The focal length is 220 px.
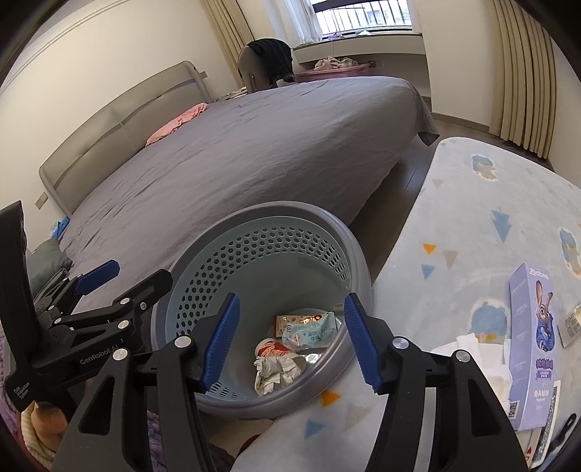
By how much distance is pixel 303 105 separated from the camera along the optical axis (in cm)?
60.8

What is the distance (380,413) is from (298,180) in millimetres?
404

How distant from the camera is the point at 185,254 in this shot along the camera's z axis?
300mm

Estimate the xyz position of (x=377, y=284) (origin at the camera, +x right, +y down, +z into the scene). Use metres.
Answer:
(0.082, 0.035, 0.202)

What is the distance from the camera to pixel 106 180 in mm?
1402

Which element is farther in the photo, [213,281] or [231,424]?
[231,424]

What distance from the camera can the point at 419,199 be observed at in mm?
256

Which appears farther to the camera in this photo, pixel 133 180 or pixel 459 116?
pixel 459 116

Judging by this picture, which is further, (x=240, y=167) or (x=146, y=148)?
(x=146, y=148)

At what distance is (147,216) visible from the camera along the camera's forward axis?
0.413 meters

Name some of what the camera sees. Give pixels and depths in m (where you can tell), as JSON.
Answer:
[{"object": "grey sheet", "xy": [254, 153], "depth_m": 0.439}, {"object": "pale blue blanket", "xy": [472, 217], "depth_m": 0.211}, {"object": "tall purple cardboard box", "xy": [532, 337]}]

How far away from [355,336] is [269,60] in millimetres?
2048

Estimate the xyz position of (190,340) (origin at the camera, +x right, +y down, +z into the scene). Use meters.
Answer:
(-0.039, 0.036, 0.074)

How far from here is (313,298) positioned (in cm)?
43.1

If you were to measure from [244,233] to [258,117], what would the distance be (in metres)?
0.534

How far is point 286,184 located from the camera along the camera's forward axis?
0.414 metres

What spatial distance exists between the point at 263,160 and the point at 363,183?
1.029 ft

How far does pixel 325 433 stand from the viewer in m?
0.128
